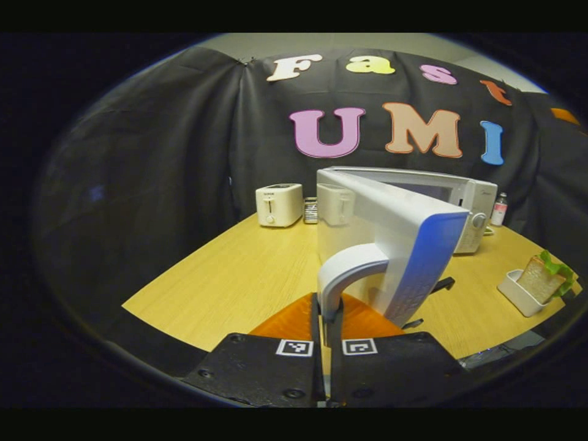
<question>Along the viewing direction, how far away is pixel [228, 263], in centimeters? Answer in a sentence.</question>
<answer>The range from the camera to pixel [228, 263] is 41.1 cm.</answer>
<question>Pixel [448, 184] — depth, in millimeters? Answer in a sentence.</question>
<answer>In this image, the depth of pixel [448, 184] is roughly 307 mm.</answer>
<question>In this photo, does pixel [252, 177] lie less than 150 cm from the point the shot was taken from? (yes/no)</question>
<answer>Yes.</answer>
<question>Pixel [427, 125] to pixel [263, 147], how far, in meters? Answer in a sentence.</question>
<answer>Measured in 3D, the distance from pixel [427, 125] to pixel [263, 147] is 0.700 m.</answer>
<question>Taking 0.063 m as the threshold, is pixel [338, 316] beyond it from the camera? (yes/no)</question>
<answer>Yes.</answer>
